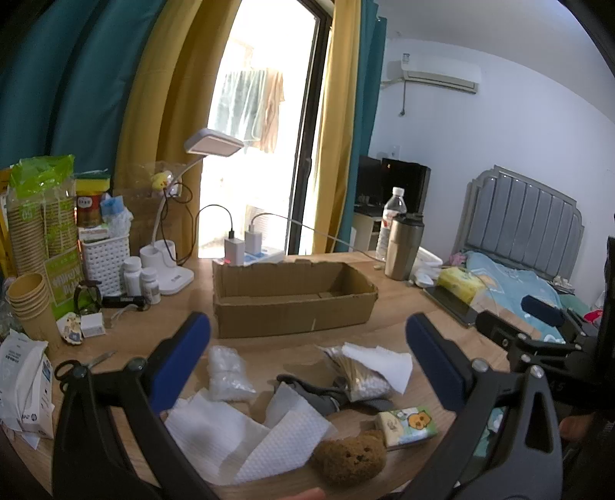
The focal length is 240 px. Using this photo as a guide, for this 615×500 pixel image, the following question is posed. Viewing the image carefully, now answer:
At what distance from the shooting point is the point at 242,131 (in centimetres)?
161.1

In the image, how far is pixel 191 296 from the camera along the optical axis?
406 mm

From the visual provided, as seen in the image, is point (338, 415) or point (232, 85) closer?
point (338, 415)

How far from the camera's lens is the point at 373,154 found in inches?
86.15

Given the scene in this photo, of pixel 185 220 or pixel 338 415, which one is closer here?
pixel 338 415

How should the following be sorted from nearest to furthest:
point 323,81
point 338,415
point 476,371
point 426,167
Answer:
point 476,371
point 338,415
point 323,81
point 426,167

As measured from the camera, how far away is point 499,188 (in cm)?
160.6

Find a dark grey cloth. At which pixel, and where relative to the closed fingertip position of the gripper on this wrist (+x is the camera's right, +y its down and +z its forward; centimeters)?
(319, 396), offset (1.5, 12.8, 9.1)

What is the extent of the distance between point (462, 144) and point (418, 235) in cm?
196.8

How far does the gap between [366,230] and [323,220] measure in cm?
38.9

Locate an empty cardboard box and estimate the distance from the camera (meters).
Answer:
(296, 304), 0.324 meters

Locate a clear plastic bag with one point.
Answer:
(227,369)

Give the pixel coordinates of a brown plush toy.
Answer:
(350, 458)

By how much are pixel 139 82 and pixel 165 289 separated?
0.523m

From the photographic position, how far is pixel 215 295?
1.022 ft

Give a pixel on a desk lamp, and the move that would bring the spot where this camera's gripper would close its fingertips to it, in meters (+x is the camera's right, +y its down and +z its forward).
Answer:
[173,265], offset (-0.283, 0.003, 0.318)

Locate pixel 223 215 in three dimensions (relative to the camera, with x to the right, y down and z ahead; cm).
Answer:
(-76.0, -29.9, 206.4)

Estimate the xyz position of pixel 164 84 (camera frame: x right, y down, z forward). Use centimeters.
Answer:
(-35.4, -41.1, 40.1)

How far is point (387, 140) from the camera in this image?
83.10 inches

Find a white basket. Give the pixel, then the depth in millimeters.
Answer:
(106, 258), 302 millimeters

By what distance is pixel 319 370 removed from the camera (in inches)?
11.43

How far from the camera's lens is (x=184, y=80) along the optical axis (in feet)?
1.508

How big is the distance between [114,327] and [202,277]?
0.773 feet
